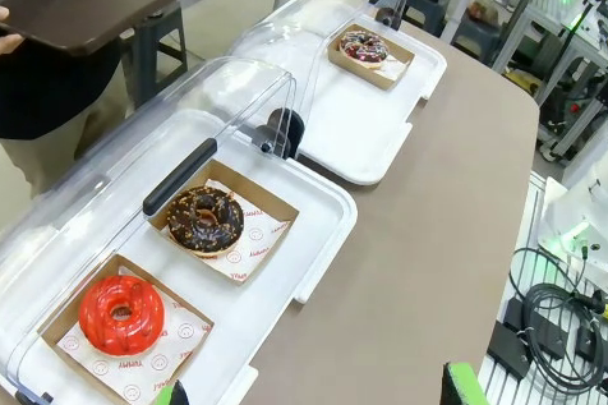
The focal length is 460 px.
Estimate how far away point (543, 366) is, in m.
0.69
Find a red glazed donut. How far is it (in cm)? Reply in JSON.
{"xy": [123, 307], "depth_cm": 47.7}
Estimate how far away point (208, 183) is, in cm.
60.4
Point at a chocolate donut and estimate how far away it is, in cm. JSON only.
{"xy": [205, 217], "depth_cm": 55.2}
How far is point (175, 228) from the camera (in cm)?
53.7
